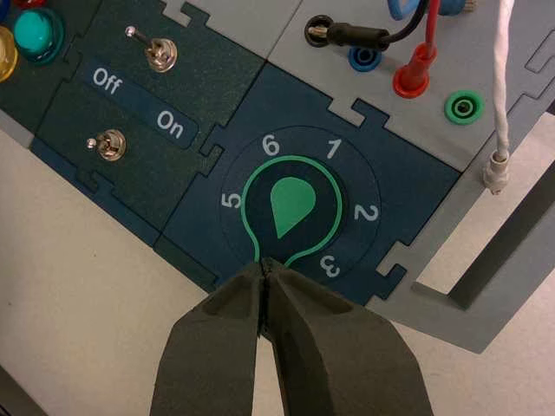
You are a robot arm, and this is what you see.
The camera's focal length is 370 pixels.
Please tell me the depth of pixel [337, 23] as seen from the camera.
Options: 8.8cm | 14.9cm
14.9cm
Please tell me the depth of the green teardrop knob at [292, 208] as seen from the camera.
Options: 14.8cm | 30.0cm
14.8cm
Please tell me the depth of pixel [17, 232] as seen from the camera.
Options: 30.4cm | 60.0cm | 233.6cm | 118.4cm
30.4cm
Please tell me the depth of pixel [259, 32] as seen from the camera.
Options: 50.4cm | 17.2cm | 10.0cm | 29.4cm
17.2cm
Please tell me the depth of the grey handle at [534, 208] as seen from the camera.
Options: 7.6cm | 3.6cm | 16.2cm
16.2cm
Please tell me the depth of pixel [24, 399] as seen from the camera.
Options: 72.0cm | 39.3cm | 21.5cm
39.3cm
